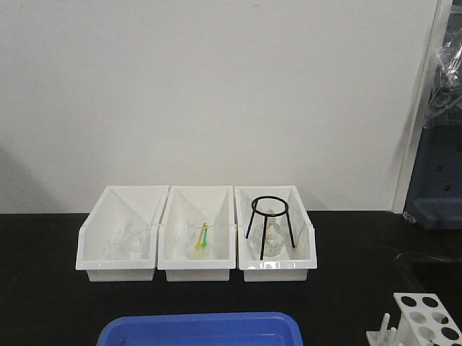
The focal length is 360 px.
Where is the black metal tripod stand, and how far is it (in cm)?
(255, 202), 88.6 cm
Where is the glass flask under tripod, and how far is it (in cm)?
(268, 242), 81.3 cm
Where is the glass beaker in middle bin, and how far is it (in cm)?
(201, 240), 82.5 cm
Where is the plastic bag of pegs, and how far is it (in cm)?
(443, 109), 78.2 cm
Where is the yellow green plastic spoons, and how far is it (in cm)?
(203, 242), 82.1 cm
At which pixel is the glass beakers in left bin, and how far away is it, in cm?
(131, 240), 84.5 cm
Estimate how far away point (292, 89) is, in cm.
85.5
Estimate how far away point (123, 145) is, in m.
0.900
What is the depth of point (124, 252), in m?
0.819
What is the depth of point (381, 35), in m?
0.808
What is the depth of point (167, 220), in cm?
75.2
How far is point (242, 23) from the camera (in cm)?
79.1
